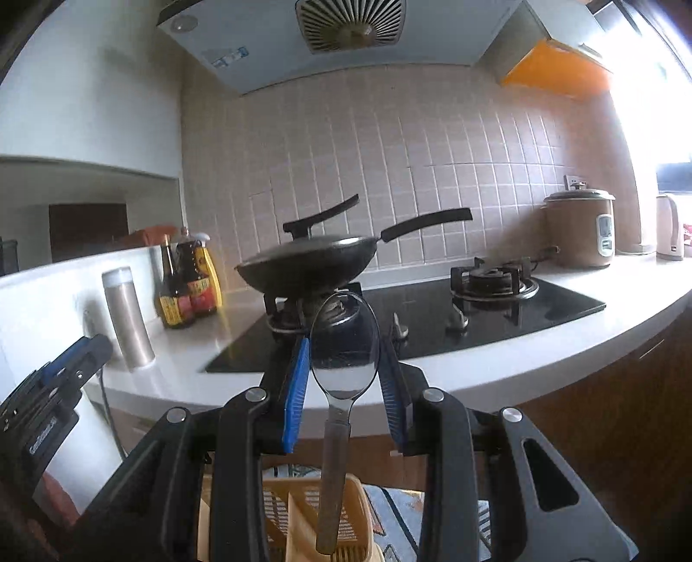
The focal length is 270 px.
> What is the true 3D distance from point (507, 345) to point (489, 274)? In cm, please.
They're about 25.3 centimeters apart.
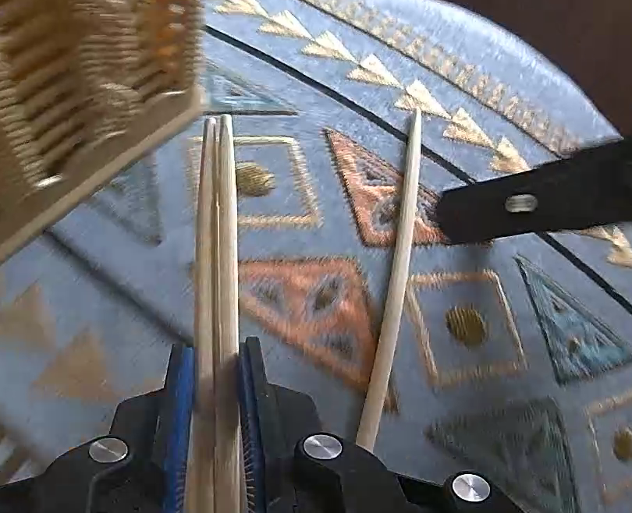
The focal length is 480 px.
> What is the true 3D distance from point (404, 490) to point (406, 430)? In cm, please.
They're about 6.9 centimeters apart.
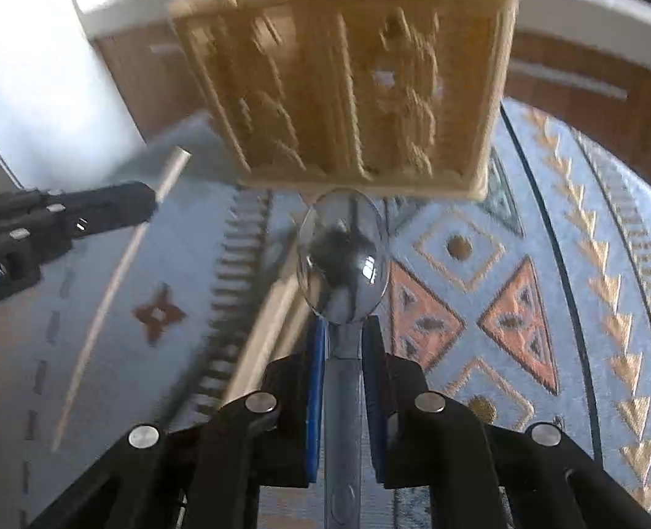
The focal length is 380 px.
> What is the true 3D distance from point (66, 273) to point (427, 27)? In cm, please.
They're about 29.8 centimeters apart.
